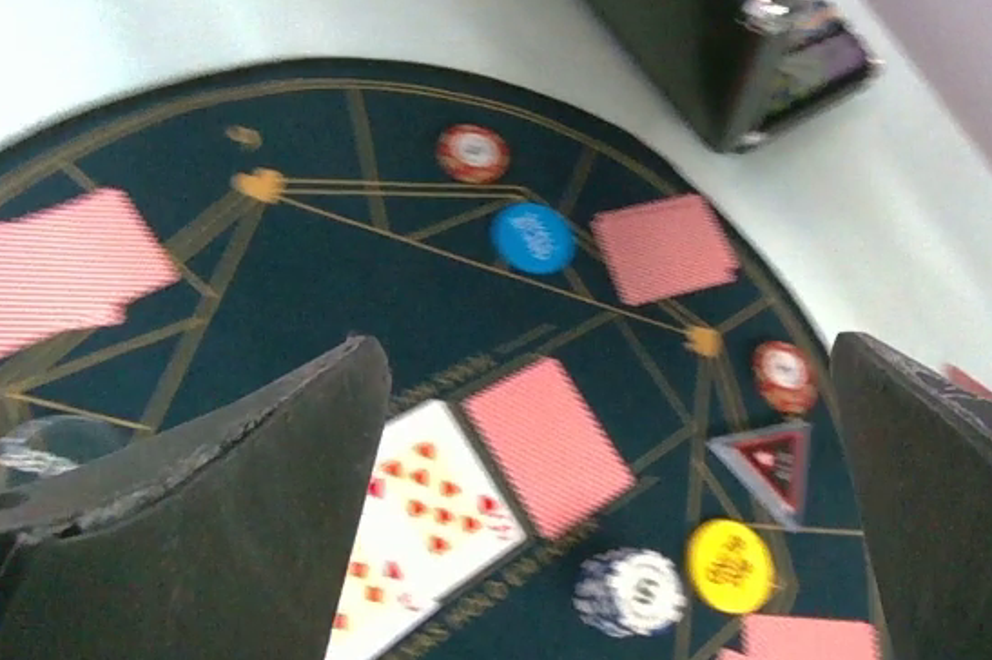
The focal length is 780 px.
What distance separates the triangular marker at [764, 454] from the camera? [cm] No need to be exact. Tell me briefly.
The triangular marker at [764, 454] sits 49 centimeters from the camera.
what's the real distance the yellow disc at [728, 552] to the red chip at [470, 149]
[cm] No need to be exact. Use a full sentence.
The segment joining the yellow disc at [728, 552] and the red chip at [470, 149] has a length of 30 centimeters.
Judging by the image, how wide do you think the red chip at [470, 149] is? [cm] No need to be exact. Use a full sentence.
A gripper closing on the red chip at [470, 149] needs an opening of about 5 centimeters.
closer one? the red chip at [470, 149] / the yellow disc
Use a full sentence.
Of the two, the red chip at [470, 149] and the yellow disc, the one nearest the camera is the yellow disc.
